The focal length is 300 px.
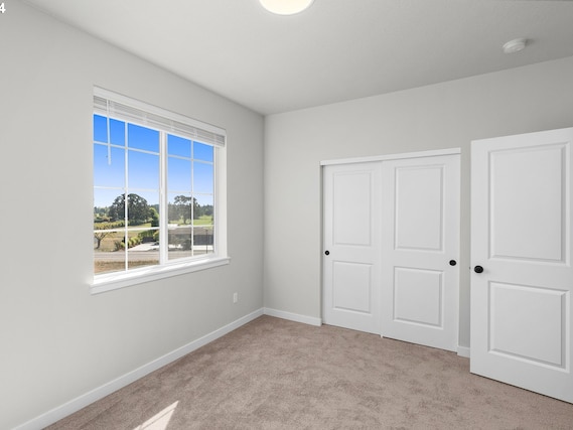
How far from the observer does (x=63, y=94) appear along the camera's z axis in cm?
204

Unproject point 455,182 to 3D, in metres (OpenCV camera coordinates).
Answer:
(1.70, -0.32, 3.06)

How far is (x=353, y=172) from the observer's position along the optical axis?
3.63m

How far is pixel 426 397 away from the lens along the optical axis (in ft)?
7.57

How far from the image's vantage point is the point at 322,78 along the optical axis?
2.95 metres

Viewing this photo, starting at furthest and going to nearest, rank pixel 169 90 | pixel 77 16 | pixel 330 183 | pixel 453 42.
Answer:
pixel 330 183 → pixel 169 90 → pixel 453 42 → pixel 77 16

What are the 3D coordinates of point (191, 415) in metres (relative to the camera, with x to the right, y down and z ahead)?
(-0.65, 1.38, 2.07)

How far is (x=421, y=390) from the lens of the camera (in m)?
2.39

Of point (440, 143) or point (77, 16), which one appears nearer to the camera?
point (77, 16)

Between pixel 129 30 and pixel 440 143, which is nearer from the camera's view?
pixel 129 30

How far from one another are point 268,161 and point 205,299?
1.97 metres

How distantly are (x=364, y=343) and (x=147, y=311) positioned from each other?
221cm

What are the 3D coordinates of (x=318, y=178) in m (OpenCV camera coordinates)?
(0.40, -0.45, 3.77)

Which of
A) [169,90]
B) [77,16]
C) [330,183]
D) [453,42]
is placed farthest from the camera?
[330,183]

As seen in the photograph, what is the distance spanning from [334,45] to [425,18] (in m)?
0.65

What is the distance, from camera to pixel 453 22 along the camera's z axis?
6.88 ft

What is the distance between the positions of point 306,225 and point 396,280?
48.9 inches

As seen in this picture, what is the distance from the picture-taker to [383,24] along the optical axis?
211 cm

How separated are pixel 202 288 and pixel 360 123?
2.56m

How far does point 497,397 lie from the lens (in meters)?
2.30

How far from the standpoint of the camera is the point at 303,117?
386 cm

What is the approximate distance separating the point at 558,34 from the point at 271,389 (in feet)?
11.3

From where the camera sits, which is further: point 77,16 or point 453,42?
point 453,42
